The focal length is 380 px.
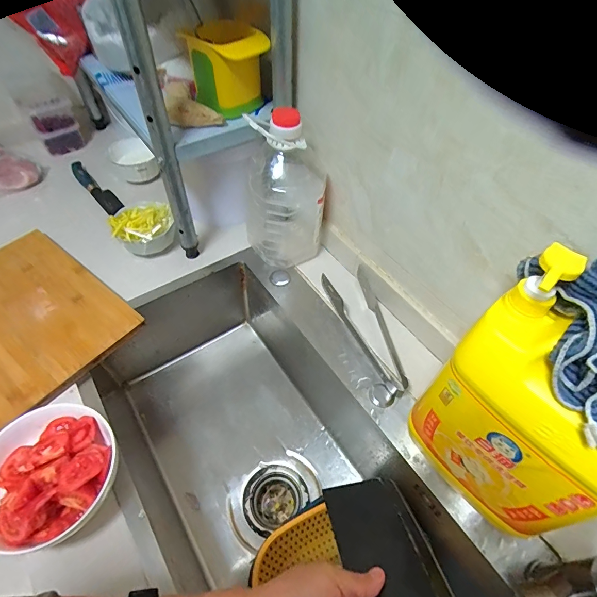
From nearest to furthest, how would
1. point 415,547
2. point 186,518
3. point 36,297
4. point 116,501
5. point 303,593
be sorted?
point 303,593 → point 415,547 → point 116,501 → point 186,518 → point 36,297

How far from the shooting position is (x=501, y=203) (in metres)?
0.411

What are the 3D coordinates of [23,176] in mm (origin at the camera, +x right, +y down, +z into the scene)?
(-605, -269, 831)

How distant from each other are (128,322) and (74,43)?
558 mm

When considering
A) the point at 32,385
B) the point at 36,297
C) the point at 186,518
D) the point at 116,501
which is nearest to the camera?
the point at 116,501

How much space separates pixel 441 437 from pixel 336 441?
0.300 meters

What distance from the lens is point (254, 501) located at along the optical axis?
654mm

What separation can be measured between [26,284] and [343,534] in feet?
2.199

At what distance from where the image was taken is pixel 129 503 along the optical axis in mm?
464

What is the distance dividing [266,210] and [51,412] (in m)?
0.412

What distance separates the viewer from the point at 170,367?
803mm

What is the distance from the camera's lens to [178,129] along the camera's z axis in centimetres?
56.6

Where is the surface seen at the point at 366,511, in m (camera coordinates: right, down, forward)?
(0.069, 0.218, 0.387)

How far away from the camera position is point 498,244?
43.9cm

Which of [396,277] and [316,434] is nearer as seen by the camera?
[396,277]

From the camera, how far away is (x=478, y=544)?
1.472ft

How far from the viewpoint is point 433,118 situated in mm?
431

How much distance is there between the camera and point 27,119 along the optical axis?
3.124 feet

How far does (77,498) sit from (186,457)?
28.0 centimetres

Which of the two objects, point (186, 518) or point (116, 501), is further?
point (186, 518)

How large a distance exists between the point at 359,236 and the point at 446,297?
0.193m

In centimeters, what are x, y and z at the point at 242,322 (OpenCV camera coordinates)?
(-12.6, 5.5, 84.9)

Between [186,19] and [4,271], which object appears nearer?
[186,19]
